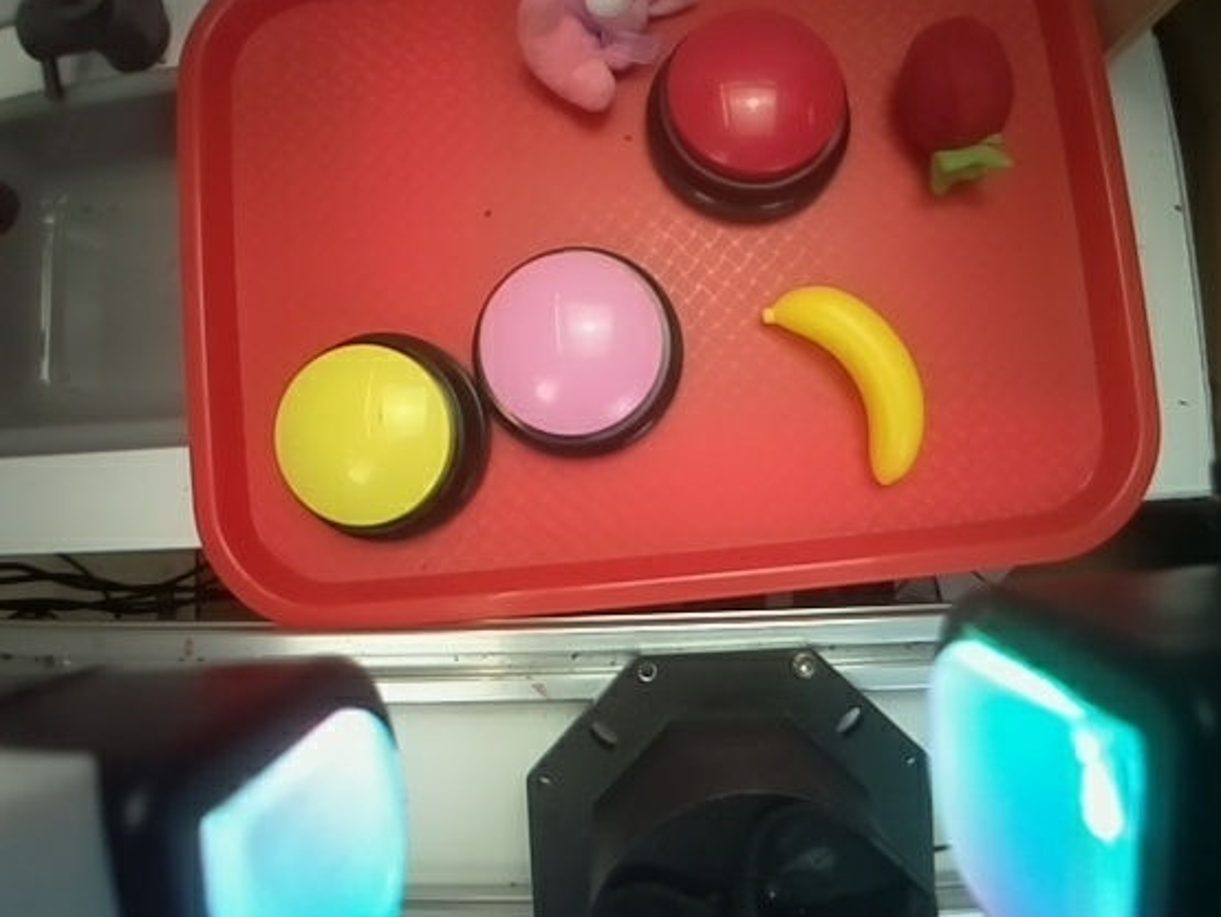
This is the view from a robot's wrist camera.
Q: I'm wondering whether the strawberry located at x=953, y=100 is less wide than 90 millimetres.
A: Yes.
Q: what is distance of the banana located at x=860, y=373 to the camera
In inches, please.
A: Around 11.9 inches.
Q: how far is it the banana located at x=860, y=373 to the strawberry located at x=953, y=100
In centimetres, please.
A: Around 11.8 centimetres.
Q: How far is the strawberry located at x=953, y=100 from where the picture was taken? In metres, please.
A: Around 0.290 metres.
